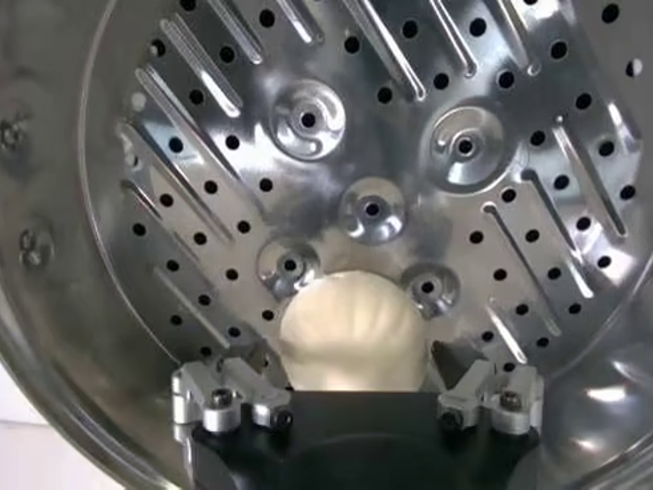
**whats closer to the camera the spot at (282, 437) or the spot at (202, 73)**
spot at (282, 437)

**Calculate the distance from the spot at (202, 73) to the perforated floor at (499, 200). In centimeters, please.**
15.0

**Which sits further from the lens, the spot at (245, 53) or the spot at (490, 289)?**
spot at (490, 289)

**What distance separates the perforated floor at (499, 200) from the camera in centimeters?**
21.0

**How far does the camera sit from the spot at (400, 239) in centimeters?**
22.0

